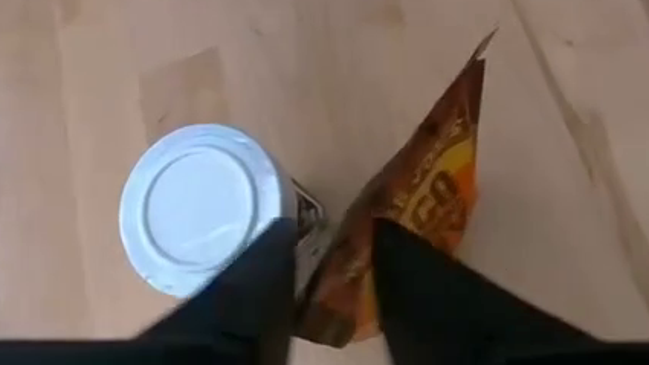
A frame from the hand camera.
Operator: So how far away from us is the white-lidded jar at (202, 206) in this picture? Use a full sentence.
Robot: The depth at the white-lidded jar at (202, 206) is 4.7 inches.
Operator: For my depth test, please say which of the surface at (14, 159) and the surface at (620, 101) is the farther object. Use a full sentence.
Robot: Checking the surface at (14, 159) against the surface at (620, 101), the farther from the camera turns out to be the surface at (14, 159).
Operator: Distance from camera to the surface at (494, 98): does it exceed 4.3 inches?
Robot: yes
